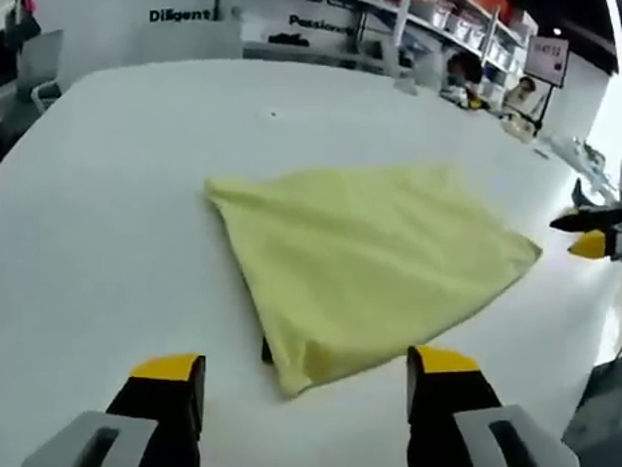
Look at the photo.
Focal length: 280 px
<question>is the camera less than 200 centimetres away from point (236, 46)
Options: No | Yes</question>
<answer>Yes</answer>
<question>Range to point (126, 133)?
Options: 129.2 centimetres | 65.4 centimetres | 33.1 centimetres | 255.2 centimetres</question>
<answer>33.1 centimetres</answer>
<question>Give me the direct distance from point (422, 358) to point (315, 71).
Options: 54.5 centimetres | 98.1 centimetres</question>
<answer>98.1 centimetres</answer>
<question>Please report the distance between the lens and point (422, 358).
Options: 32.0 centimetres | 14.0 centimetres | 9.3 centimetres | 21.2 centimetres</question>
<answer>9.3 centimetres</answer>
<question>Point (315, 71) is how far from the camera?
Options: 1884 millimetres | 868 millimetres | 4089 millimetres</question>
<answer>868 millimetres</answer>
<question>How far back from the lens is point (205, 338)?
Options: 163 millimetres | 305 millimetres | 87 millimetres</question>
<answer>163 millimetres</answer>
